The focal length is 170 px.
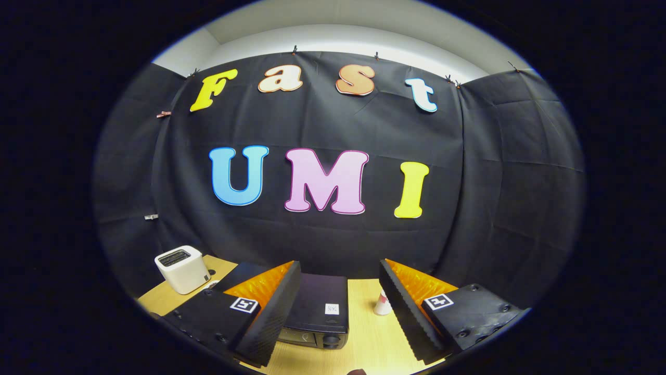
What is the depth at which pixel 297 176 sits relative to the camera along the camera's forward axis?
2.399 ft

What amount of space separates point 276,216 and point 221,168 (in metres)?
0.390

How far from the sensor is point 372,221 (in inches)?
31.20

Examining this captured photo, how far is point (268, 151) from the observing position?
0.701 m

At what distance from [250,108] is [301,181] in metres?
0.500

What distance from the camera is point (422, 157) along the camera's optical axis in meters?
0.765

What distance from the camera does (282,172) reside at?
723mm

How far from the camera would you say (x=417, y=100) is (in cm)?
70.2

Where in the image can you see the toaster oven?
[318, 312]

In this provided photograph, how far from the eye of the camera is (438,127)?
2.444 feet

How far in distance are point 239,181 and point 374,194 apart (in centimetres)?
64.0

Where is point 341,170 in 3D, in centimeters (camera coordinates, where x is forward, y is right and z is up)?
(74.4, 1.5, 12.3)

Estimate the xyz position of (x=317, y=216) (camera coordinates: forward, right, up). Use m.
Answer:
(0.766, -0.091, -0.118)

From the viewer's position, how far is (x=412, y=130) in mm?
738

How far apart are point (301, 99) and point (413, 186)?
0.731 m

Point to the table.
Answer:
(375, 338)
